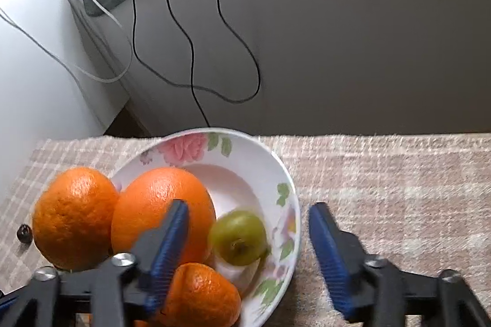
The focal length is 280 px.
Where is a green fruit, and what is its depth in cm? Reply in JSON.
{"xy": [238, 235], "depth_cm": 13.2}
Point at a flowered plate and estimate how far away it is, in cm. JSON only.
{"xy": [235, 166], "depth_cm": 19.7}
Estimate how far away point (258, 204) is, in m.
0.172
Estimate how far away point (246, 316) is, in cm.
11.5
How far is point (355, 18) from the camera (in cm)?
38.9
